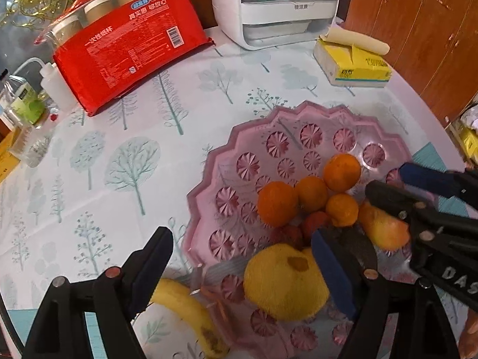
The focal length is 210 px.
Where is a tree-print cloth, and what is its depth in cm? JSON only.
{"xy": [117, 174], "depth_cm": 27.1}
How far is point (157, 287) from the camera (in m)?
0.182
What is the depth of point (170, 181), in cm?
26.3
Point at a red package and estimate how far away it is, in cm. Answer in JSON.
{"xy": [145, 34], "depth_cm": 28.2}
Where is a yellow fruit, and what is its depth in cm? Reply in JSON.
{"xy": [283, 282], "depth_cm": 13.4}
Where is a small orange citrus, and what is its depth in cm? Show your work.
Pixel: (277, 197)
Edges: (277, 181), (277, 227)
Size in pixels = 227 - 181 = 46 px
Actual size ≈ 4.5 cm
Distance from the camera = focal length * actual size / size in pixels = 210 * 4.5 / 46 = 20.5 cm
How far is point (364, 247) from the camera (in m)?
0.164
